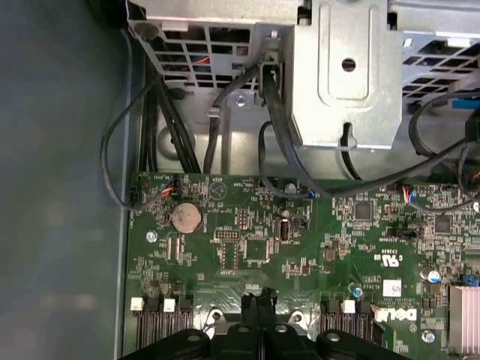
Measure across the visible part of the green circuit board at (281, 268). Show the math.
Physical size ≈ 23.5 cm
Endpoints: (127, 263), (459, 274)
Size in the image = √((459 - 127)² + (274 - 263)²) = 332 px
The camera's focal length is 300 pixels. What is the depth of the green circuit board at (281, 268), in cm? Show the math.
Depth = focal length · physical size / size in the image = 300 · 23.5 / 332 = 21.2 cm
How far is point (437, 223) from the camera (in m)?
0.210
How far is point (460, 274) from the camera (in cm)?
21.0
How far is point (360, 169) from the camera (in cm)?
22.3
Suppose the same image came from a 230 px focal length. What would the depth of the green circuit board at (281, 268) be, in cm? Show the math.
Depth = focal length · physical size / size in the image = 230 · 23.5 / 332 = 16.3 cm
